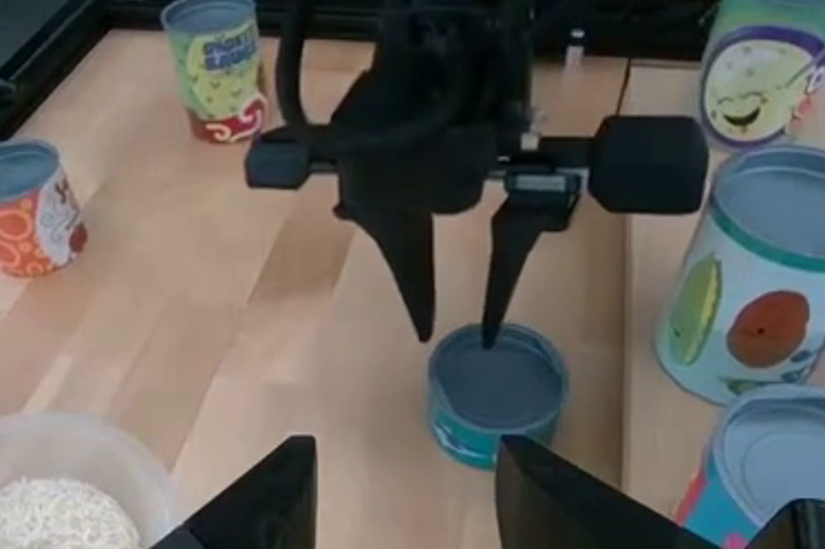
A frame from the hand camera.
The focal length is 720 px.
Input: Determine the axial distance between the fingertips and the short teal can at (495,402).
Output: 7.9 inches
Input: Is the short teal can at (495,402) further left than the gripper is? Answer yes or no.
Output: No
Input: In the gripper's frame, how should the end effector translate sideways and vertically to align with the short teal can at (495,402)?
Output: Right: 2.4 inches, then down: 3.3 inches
